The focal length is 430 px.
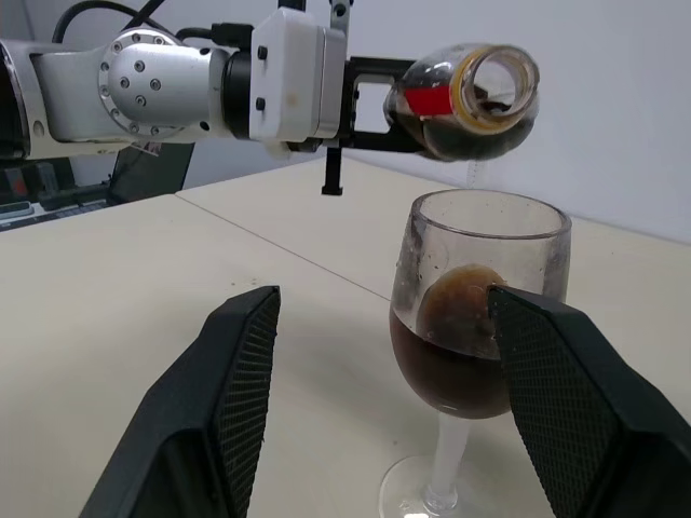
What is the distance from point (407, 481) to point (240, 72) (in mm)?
244

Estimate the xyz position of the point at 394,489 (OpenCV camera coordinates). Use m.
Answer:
(0.031, 0.130, 0.240)

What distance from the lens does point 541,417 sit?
3.02 inches

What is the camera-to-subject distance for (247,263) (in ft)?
1.55

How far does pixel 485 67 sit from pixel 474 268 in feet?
0.27

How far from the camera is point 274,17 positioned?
164mm

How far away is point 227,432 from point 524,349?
58 mm

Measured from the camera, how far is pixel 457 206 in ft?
0.58

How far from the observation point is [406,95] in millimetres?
204

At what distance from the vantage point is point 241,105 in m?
0.22

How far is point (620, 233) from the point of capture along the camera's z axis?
1.876ft

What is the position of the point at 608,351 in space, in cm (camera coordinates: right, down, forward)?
(4.4, 1.5, 6.9)

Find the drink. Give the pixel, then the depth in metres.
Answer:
(454,372), 0.157 metres

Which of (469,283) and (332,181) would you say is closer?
(469,283)

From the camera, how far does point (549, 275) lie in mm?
151

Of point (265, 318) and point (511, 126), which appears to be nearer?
point (265, 318)

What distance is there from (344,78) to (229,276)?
0.28m

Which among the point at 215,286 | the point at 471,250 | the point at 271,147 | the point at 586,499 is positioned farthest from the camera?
the point at 215,286
